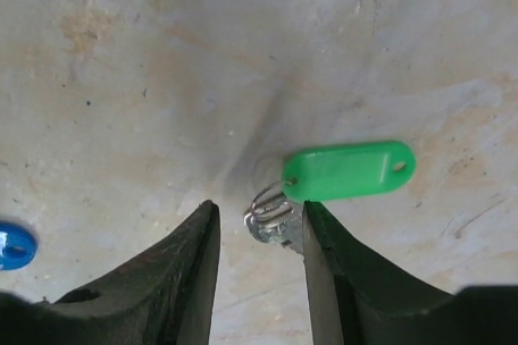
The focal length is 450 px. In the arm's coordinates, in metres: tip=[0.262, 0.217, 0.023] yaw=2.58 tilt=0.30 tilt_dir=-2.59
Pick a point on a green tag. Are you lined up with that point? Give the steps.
Green tag: pixel (339, 171)
Going straight down, the gripper lands at: (259, 185)
Gap right in the image ≈ 0.027 m
Gap up in the image ≈ 0.005 m
Image right, in the arm's axes = (cos(yaw), sin(yaw)) = (cos(2.58), sin(2.58)) = (-0.846, 0.533)
Image up, in the arm's axes = (-sin(yaw), cos(yaw)) = (-0.533, -0.846)
Move = gap right × image right + gap up × image up = 0.027 × (-0.846, 0.533) + 0.005 × (-0.533, -0.846) = (-0.026, 0.010) m
Target = tip + move = (0.262, 0.217) + (-0.026, 0.010) = (0.236, 0.227) m
Distance to move = √((-0.026)² + 0.010²) = 0.028 m
Lined up (within 0.02 m)? 0.028 ≥ 0.02, so no
